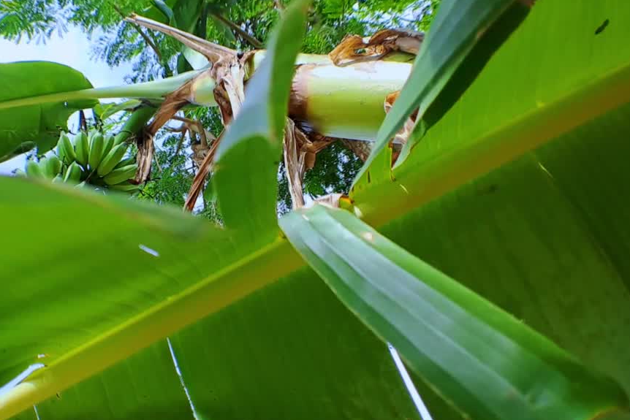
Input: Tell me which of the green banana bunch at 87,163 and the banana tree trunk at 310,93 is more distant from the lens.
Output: That would be the green banana bunch.
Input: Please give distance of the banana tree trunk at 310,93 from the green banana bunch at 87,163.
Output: ~1.13 metres
